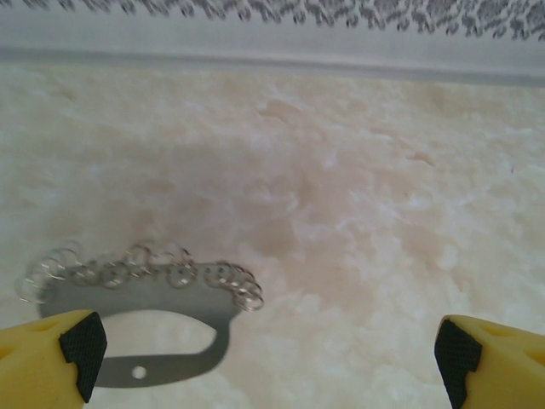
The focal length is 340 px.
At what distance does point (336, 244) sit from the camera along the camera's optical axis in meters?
0.29

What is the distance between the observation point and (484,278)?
286 millimetres

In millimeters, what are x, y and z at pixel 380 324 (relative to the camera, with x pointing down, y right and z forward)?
(91, 88, 260)

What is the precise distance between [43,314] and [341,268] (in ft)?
0.75

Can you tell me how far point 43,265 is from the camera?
25.5 cm

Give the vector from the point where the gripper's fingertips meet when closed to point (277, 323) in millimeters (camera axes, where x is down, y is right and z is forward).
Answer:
(53, 7, 159)

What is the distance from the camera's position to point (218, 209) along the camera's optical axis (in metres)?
0.29

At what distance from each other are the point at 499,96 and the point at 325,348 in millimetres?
368

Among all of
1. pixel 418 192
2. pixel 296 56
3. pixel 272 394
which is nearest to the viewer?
pixel 272 394

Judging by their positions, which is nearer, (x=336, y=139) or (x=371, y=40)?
(x=336, y=139)

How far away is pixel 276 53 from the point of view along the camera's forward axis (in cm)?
39.7

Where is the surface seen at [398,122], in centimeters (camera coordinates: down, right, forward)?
(-9.2, 14.4, 36.2)

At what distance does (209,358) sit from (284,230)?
116mm

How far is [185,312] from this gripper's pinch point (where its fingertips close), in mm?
173

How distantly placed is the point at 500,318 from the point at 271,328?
18.9 centimetres

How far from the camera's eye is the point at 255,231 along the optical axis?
0.29 m

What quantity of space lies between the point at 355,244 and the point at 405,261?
4.5cm

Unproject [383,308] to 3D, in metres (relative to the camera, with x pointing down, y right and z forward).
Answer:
(0.081, 0.093, 0.266)

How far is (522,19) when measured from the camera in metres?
0.38

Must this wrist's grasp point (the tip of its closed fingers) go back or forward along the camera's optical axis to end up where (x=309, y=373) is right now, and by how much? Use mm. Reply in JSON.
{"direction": "forward", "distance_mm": 145}

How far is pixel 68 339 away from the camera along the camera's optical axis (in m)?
0.08

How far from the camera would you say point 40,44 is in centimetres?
37.1

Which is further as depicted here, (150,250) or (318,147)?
(318,147)

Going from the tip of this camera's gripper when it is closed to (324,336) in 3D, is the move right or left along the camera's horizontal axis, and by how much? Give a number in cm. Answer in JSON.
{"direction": "right", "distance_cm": 4.2}

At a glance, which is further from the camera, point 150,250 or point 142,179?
point 142,179

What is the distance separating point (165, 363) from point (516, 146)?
0.41m

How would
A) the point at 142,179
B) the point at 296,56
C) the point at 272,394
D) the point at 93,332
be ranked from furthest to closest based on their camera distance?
1. the point at 296,56
2. the point at 142,179
3. the point at 272,394
4. the point at 93,332
